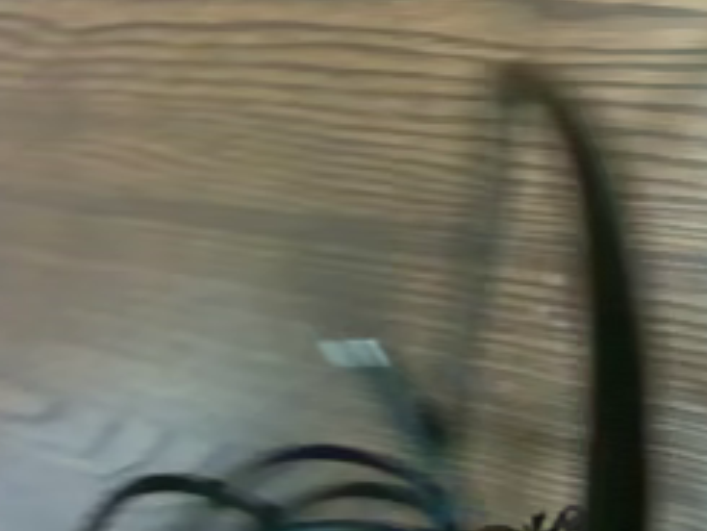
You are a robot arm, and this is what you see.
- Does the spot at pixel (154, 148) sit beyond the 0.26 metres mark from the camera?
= Yes
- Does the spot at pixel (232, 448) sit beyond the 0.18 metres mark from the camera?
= Yes
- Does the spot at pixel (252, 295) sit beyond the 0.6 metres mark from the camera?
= No
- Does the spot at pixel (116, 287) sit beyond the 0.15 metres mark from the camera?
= Yes
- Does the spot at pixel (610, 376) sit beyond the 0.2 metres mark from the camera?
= Yes
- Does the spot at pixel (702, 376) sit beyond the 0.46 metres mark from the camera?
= No
